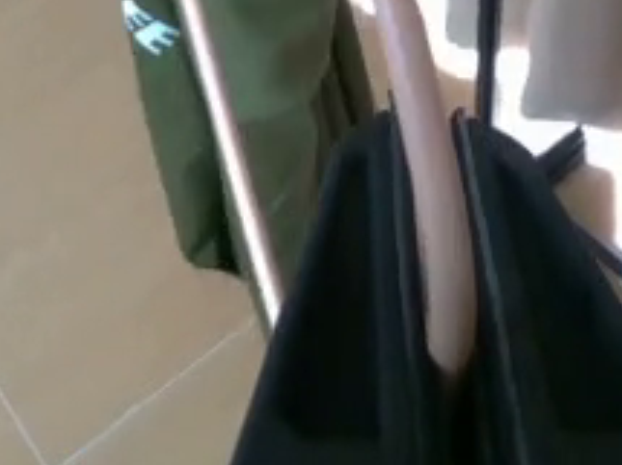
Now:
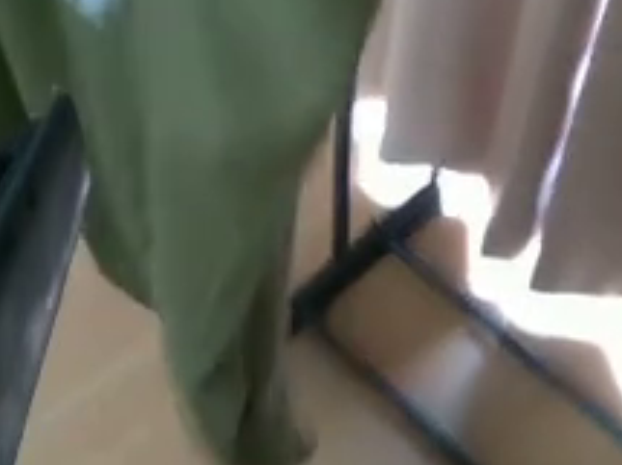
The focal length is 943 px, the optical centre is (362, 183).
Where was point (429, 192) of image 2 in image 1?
[573, 139]
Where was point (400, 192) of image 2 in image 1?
[541, 138]
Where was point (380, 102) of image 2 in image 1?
[523, 51]
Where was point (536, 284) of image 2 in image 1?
out of view
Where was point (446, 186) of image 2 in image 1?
[592, 138]
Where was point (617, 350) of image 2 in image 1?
out of view
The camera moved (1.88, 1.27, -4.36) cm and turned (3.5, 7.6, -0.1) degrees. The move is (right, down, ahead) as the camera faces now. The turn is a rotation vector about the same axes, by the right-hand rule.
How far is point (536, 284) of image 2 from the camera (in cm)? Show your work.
Match in image 1: out of view, so can't triangulate
Depth by eye ≈ 122.1 cm
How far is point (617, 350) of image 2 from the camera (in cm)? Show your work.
Match in image 1: out of view, so can't triangulate
Depth by eye ≈ 114.3 cm
